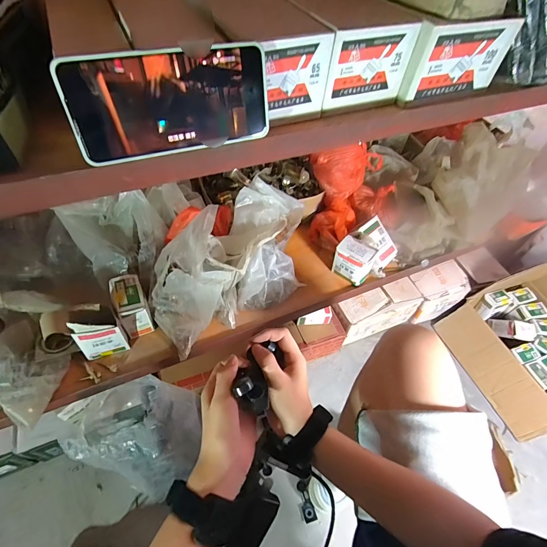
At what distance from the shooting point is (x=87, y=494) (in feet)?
2.38

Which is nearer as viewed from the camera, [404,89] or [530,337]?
[404,89]

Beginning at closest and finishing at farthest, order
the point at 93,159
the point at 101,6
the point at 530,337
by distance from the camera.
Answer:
the point at 93,159 → the point at 101,6 → the point at 530,337

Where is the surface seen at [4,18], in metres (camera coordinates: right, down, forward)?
(-0.225, -0.214, 0.275)

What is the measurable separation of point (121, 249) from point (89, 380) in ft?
0.81

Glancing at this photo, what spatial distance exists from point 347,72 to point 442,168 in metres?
0.44

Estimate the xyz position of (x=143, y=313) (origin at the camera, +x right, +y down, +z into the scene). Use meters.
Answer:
(-0.230, 0.072, 0.583)

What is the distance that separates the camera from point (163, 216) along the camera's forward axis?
2.198 ft

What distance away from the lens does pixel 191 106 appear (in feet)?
0.93

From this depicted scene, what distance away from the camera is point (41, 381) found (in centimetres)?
52.0

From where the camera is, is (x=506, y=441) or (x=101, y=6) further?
(x=506, y=441)

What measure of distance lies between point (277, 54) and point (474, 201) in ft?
1.70

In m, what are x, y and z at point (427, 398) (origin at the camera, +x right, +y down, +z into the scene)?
(0.193, 0.157, 0.411)

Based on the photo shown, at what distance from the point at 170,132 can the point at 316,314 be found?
67.8cm

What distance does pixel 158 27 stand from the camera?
333 millimetres

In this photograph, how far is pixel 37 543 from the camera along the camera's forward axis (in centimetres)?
68.0

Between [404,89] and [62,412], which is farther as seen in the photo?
[62,412]

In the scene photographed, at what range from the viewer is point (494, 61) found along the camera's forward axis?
0.40 metres

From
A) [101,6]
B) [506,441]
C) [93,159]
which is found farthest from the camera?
[506,441]

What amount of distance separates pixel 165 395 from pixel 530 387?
0.90 meters

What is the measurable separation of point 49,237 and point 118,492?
22.63 inches

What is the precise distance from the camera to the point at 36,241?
2.130ft

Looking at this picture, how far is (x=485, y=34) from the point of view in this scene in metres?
0.36
